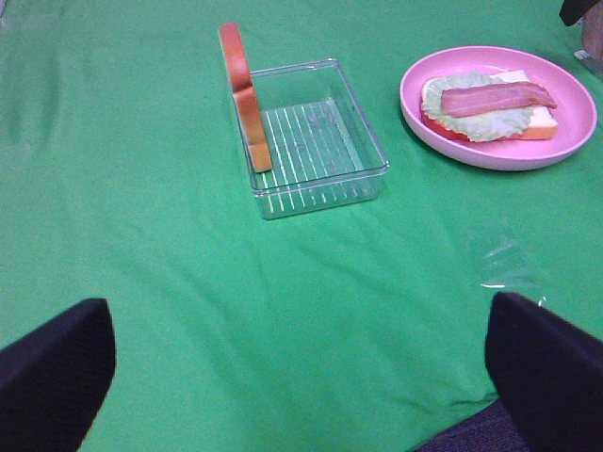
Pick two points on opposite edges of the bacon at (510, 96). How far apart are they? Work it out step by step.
Actual span ≈ 11.9 cm
Edge pixels: (442, 104), (548, 93)
Apparent span = sqrt((548 - 442)^2 + (104 - 93)^2) = 107 px
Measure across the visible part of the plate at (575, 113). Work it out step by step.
Actual span ≈ 21.0 cm
Edge pixels: (401, 108), (594, 108)
Apparent span = 594 - 401 = 193 px
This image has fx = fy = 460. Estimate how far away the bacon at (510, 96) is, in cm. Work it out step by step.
Depth = focal length * actual span / apparent span = 460 * 11.9 / 107 = 51.2 cm
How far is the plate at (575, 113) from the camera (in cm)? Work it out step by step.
Depth = focal length * actual span / apparent span = 460 * 21.0 / 193 = 50.1 cm
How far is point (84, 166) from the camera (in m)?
0.519
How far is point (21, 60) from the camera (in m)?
0.660
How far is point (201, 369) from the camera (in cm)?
36.6
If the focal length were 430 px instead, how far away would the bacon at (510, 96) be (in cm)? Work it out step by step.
Depth = focal length * actual span / apparent span = 430 * 11.9 / 107 = 47.8 cm
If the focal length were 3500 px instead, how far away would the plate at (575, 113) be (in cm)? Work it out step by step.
Depth = focal length * actual span / apparent span = 3500 * 21.0 / 193 = 380.8 cm
